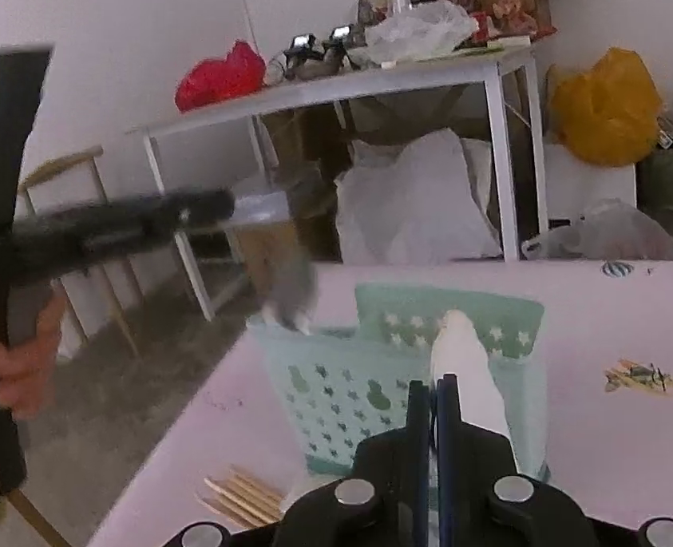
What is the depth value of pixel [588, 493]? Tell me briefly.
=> About 277 mm.
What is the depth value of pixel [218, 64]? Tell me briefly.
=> About 1396 mm.
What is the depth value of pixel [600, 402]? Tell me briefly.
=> About 350 mm.
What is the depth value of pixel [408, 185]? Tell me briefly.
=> About 1614 mm.
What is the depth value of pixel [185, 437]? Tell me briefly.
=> About 449 mm.
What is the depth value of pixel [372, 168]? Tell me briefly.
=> About 1576 mm.
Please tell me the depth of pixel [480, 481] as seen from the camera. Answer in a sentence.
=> It's about 82 mm away.
